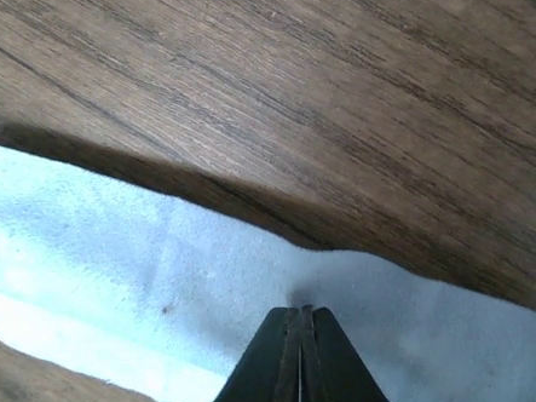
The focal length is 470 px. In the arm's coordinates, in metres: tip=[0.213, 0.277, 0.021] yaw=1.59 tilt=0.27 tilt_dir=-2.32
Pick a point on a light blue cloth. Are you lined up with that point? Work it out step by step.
Light blue cloth: at (109, 277)
Spot straight below the gripper: (301, 329)
Gap right in the image ≈ -0.041 m
Gap up in the image ≈ 0.009 m
Image right, in the arm's axes = (cos(yaw), sin(yaw)) = (cos(1.59), sin(1.59)) = (-0.019, 1.000)
Image up, in the arm's axes = (-sin(yaw), cos(yaw)) = (-1.000, -0.019)
Move = gap right * image right + gap up * image up = -0.041 * (-0.019, 1.000) + 0.009 * (-1.000, -0.019) = (-0.008, -0.041) m
Target = tip + move = (0.213, 0.277) + (-0.008, -0.041) = (0.205, 0.236) m
Length of the move = sqrt((-0.008)^2 + (-0.041)^2) = 0.042 m
Lined up (within 0.02 m)? 0.042 >= 0.02, so no
